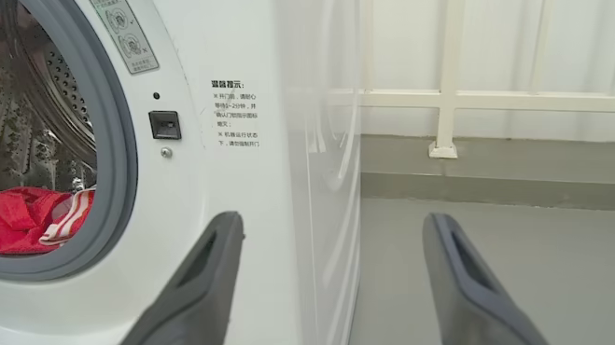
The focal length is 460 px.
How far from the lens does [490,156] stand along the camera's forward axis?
1.27 m

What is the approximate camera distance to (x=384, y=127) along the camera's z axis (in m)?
1.39

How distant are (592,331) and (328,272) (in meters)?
0.55

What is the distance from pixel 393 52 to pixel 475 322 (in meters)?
1.25

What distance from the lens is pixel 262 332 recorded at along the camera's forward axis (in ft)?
1.30

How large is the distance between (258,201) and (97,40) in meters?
0.17

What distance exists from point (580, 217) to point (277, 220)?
1.02 m

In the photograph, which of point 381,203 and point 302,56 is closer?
point 302,56

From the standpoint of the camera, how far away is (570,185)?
43.76 inches

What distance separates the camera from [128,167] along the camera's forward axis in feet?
1.24

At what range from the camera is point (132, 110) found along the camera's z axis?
35.3 centimetres

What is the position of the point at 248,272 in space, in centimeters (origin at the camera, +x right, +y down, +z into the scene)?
(-4.8, 8.2, 37.0)

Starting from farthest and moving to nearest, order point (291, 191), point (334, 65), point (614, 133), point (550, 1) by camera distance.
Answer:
1. point (614, 133)
2. point (550, 1)
3. point (334, 65)
4. point (291, 191)

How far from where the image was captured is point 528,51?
119.9cm

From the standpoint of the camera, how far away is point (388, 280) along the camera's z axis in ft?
2.99

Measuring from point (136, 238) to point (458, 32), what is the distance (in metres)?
0.99

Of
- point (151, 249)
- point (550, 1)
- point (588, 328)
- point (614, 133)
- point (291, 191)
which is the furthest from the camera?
point (614, 133)

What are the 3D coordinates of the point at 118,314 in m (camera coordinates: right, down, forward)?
(-0.187, 0.141, 0.451)

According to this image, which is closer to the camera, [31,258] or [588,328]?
[31,258]

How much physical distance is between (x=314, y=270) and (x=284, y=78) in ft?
0.65

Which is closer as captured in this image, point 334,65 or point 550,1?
point 334,65

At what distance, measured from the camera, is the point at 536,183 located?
1129 millimetres

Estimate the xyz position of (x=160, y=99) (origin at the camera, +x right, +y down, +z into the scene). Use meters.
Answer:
(-0.110, -0.054, 0.344)
